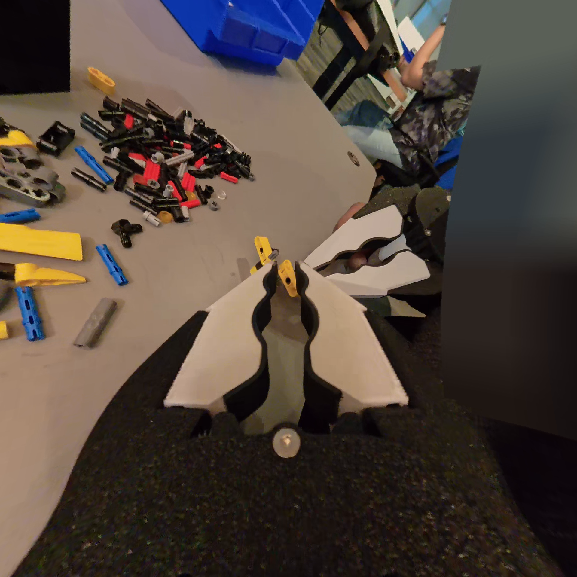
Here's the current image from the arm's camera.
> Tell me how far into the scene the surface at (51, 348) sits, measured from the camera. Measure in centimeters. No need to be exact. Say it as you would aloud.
ten centimetres
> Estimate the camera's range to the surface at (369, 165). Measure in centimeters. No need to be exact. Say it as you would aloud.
fifty-one centimetres
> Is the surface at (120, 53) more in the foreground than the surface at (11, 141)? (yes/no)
no
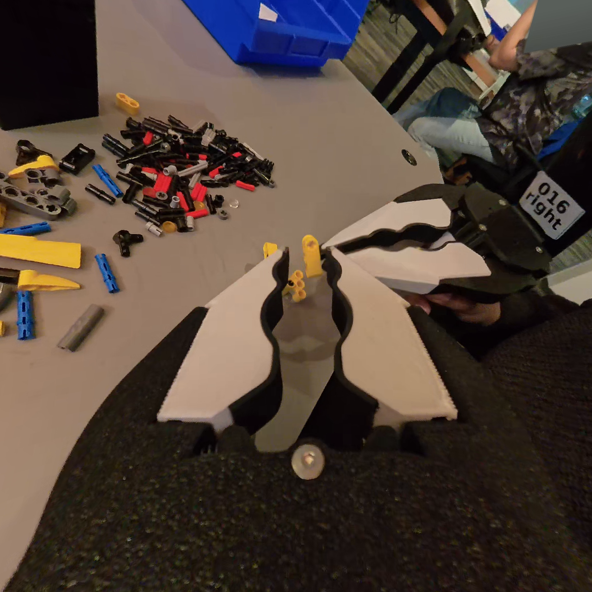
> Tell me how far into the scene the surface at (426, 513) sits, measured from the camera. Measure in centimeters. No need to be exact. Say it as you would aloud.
five centimetres
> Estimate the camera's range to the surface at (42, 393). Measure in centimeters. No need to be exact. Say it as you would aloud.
fourteen centimetres
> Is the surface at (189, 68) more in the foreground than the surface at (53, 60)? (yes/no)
no
